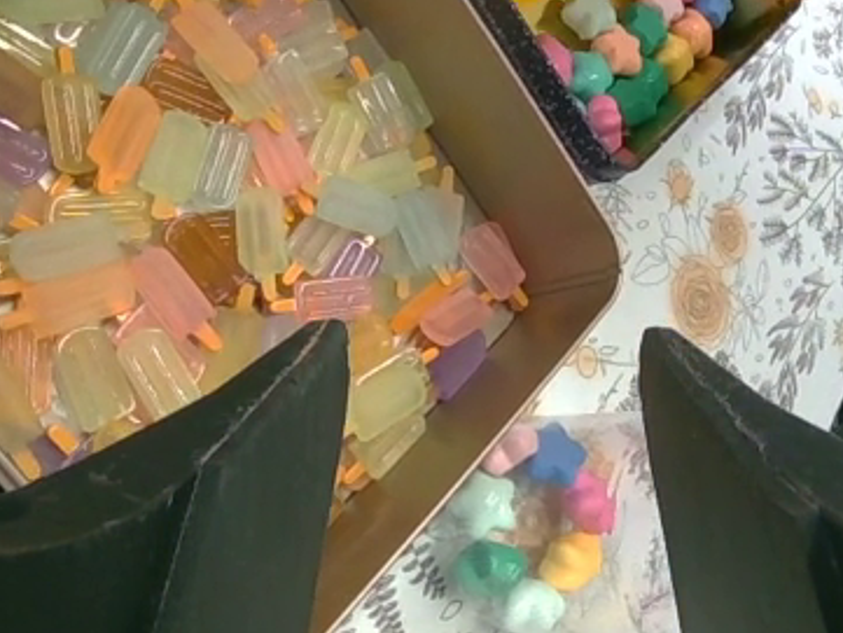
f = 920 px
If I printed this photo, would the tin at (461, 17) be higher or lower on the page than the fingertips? higher
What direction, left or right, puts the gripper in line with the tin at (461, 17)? left
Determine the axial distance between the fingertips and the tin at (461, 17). 15.7 centimeters
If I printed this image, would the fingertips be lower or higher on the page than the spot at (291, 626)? higher
